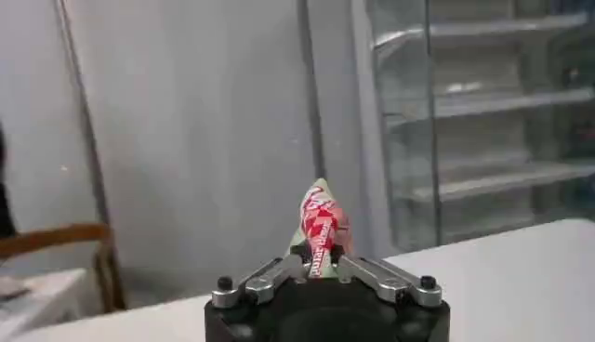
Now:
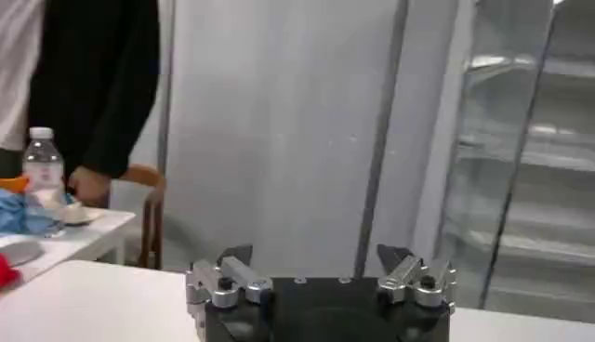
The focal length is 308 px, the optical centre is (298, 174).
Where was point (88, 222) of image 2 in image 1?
[29, 289]
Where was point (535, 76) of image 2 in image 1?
[426, 40]
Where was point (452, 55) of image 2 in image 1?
[357, 39]
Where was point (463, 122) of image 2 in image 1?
[382, 95]
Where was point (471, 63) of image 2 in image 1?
[375, 42]
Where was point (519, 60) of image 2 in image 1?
[411, 31]
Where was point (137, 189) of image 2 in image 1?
[80, 247]
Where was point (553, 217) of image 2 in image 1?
[479, 158]
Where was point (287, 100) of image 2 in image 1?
[217, 116]
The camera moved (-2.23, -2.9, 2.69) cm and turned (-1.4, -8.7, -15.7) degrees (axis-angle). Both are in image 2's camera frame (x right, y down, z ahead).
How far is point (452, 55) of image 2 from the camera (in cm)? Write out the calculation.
In image 1: (357, 39)
Lens distortion: small
Without the rotation = (357, 39) rotated by (1.4, 8.7, 15.7) degrees = (446, 52)
Parallax in x = 446 - 452 = -6 px, too small to triangulate
Depth ≈ 164.9 cm
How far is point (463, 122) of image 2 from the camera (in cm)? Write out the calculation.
In image 1: (382, 95)
Lens distortion: small
Without the rotation = (382, 95) rotated by (1.4, 8.7, 15.7) degrees = (456, 116)
Parallax in x = 456 - 463 = -7 px, too small to triangulate
Depth ≈ 144.8 cm
